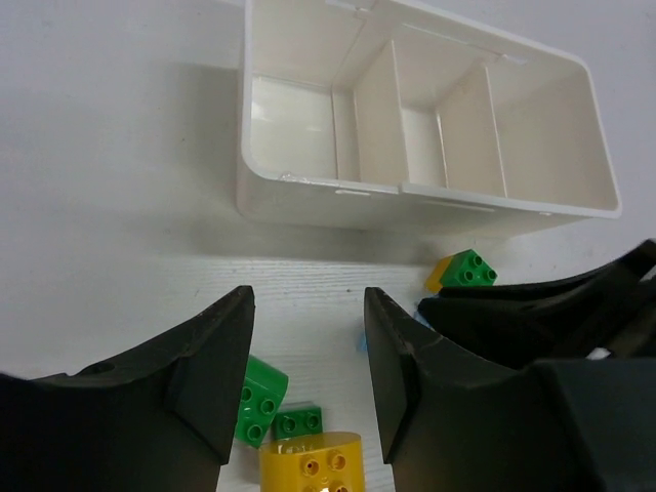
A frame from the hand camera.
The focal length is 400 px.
distance gripper fingertips→the yellow brick at pixel [310, 462]? Use cm. Round it.
12
